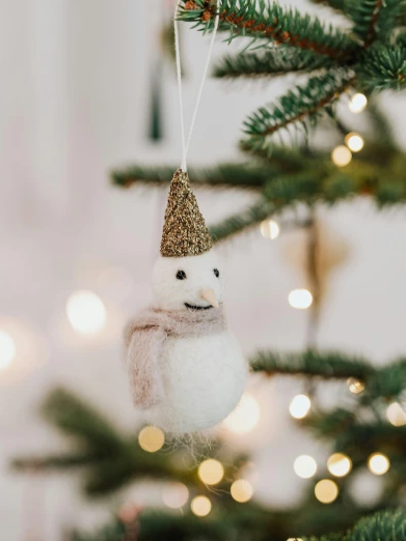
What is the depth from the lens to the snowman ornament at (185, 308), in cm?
41.3
